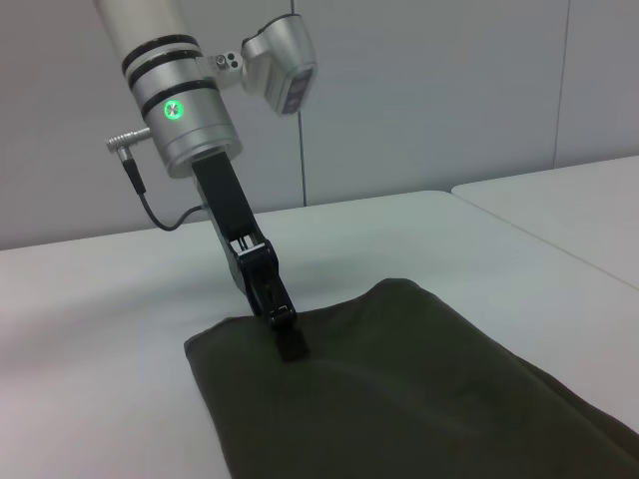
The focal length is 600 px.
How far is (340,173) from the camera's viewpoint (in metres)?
0.812

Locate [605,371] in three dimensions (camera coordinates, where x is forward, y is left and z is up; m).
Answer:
(0.425, -0.195, -0.091)

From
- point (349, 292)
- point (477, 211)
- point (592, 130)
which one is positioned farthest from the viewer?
point (592, 130)

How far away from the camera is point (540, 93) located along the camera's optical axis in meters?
0.855

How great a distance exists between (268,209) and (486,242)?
294 millimetres

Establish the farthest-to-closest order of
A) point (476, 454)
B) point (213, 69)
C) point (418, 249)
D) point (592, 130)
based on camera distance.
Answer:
1. point (592, 130)
2. point (418, 249)
3. point (213, 69)
4. point (476, 454)

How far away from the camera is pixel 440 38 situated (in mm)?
783

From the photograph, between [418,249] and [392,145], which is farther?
[392,145]

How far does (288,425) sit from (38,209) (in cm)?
47.8

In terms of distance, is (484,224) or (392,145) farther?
(392,145)

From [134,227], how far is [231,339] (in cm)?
33.2

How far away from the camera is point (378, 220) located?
0.739 meters

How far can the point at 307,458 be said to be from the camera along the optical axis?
353 mm

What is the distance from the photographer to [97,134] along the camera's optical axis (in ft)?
2.291

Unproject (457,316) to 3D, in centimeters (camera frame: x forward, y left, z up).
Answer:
(48.0, -10.5, -6.0)

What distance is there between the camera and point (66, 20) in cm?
64.7

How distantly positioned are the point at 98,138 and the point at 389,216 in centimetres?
35.5

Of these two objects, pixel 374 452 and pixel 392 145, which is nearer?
pixel 374 452

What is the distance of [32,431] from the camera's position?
401 mm

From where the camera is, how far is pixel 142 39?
0.404m

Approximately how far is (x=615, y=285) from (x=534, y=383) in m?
0.202

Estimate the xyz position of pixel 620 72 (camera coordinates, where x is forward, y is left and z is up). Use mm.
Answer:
(879, -424, 243)

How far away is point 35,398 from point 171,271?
0.703 feet
